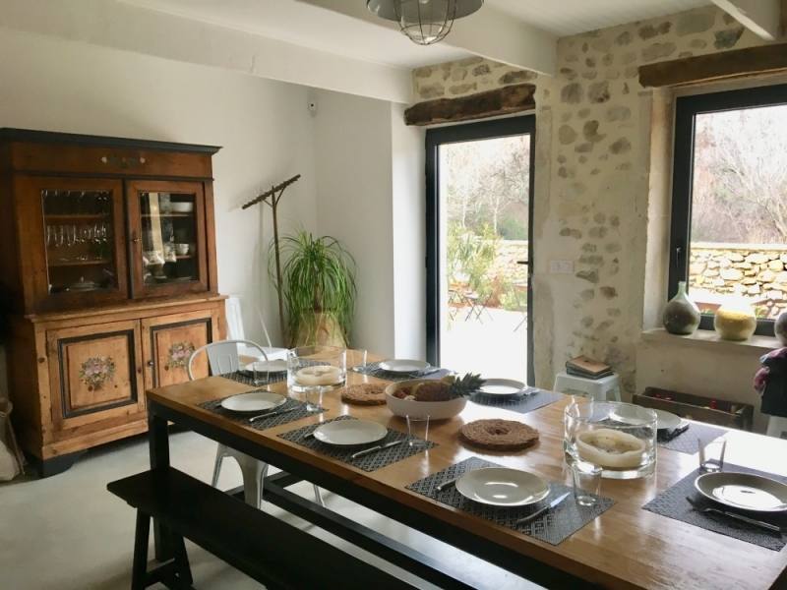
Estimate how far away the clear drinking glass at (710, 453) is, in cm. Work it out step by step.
Edges: (715, 439), (715, 472)
Actual span ~ 9.3 cm
Apparent span = 472 - 439 = 33 px
Focal length ~ 640 px
Distance = focal length * actual span / apparent span = 640 * 9.3 / 33 = 180.4 cm
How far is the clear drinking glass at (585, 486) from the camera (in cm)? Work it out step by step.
Edges: (585, 462), (585, 506)
Actual span ~ 11.4 cm
Apparent span = 506 - 462 = 44 px
Distance = focal length * actual span / apparent span = 640 * 11.4 / 44 = 165.8 cm
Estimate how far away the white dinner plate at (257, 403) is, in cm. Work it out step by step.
Edges: (220, 405), (286, 399)
Actual span ~ 24.6 cm
Apparent span = sqrt((286 - 220)**2 + (405 - 399)**2) = 66 px
Distance = focal length * actual span / apparent span = 640 * 24.6 / 66 = 238.5 cm
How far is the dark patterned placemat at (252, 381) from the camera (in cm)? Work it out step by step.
Edges: (220, 376), (286, 379)
Actual span ~ 28.7 cm
Apparent span = sqrt((286 - 220)**2 + (379 - 376)**2) = 66 px
Distance = focal length * actual span / apparent span = 640 * 28.7 / 66 = 278.3 cm
